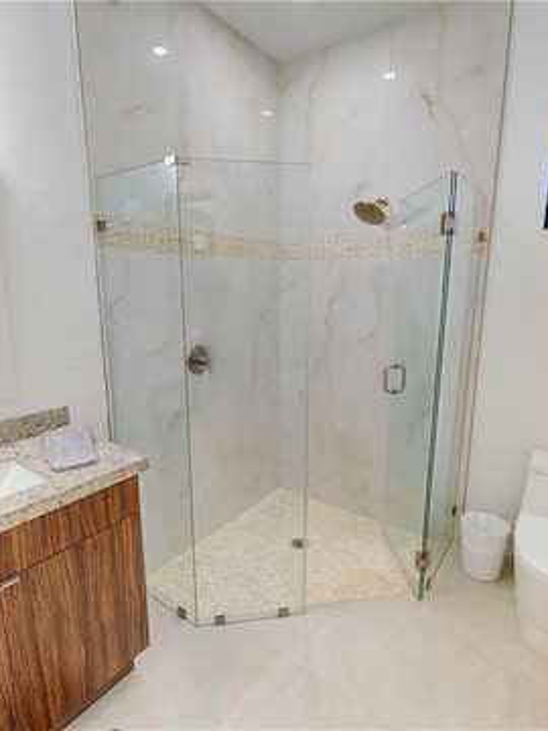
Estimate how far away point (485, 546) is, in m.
2.21
